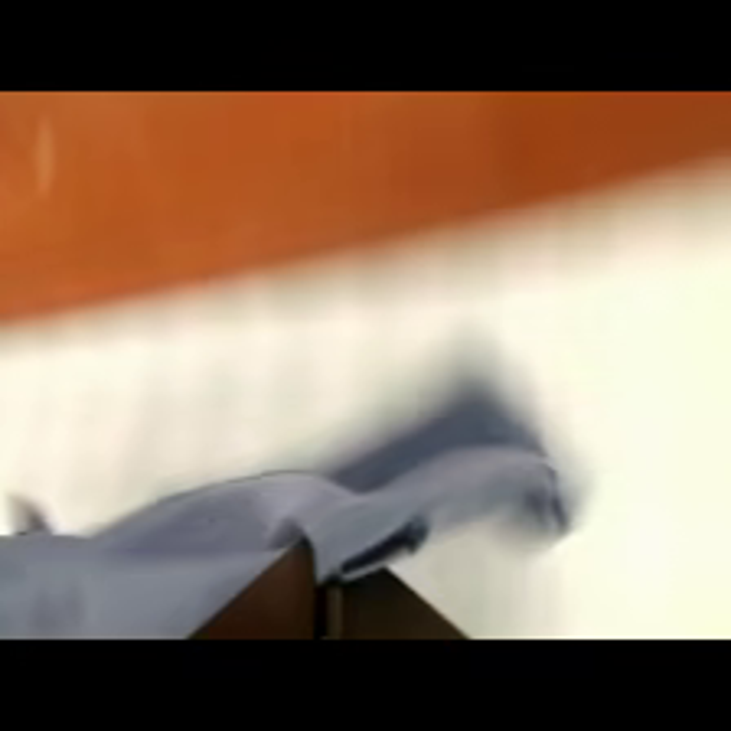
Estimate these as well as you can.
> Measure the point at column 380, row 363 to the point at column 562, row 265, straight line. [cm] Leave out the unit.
15.1
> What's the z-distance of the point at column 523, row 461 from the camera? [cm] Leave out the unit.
50.9
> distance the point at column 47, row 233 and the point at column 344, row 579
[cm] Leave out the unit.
51.6
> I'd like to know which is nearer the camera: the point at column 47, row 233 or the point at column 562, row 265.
point at column 562, row 265
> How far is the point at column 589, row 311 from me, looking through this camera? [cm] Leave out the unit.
50.3
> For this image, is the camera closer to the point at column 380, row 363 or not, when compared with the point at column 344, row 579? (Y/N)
N
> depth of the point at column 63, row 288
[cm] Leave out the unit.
68.5
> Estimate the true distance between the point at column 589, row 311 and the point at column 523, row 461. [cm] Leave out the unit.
11.0
